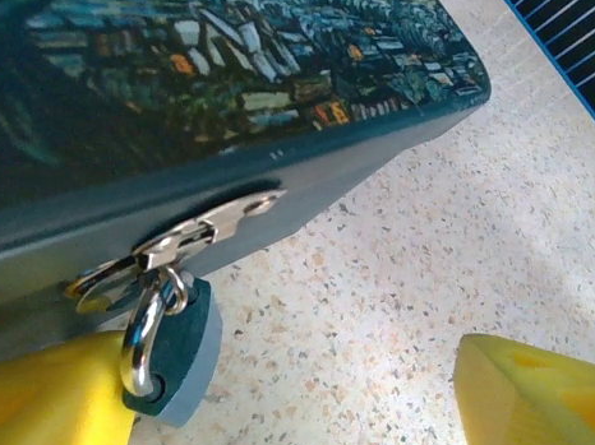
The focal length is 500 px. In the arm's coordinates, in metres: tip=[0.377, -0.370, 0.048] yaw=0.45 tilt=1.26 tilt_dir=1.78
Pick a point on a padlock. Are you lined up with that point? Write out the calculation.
Padlock: at (185, 348)
Where the gripper would land if lowered vertically: (208, 402)
Offset right in the picture ≈ -0.018 m
Offset up in the picture ≈ 0.001 m
Picture right, in the arm's axes = (cos(yaw), sin(yaw)) = (cos(0.45), sin(0.45)) = (0.900, 0.435)
Picture up, in the arm's axes = (-sin(yaw), cos(yaw)) = (-0.435, 0.900)
Move = offset right × picture right + offset up × picture up = -0.018 × (0.900, 0.435) + 0.001 × (-0.435, 0.900) = (-0.017, -0.007) m
Goal = tip + move = (0.377, -0.370) + (-0.017, -0.007) = (0.360, -0.377) m
Distance to move = √((-0.017)² + (-0.007)²) = 0.018 m
Lined up (within 0.02 m)? 0.018 < 0.02, so yes
